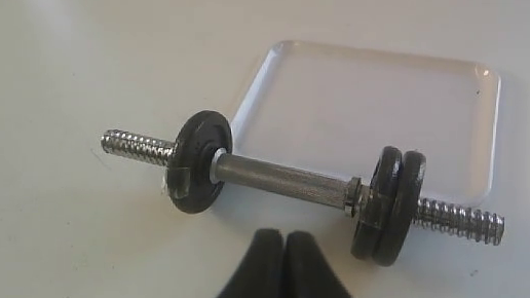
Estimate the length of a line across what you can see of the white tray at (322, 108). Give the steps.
Physical span ≈ 25.8 cm
Edges: (250, 88), (494, 139)
Span in the image = √((494 − 250)² + (139 − 88)²) = 249 px
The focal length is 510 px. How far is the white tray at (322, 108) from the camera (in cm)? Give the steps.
Distance = focal length × physical span ÷ span in the image = 510 × 25.8 ÷ 249 = 52.8 cm
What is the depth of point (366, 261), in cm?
41.9
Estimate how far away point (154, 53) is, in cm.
64.6
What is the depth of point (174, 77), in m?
0.610
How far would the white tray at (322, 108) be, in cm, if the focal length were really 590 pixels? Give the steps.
Distance = focal length × physical span ÷ span in the image = 590 × 25.8 ÷ 249 = 61.1 cm
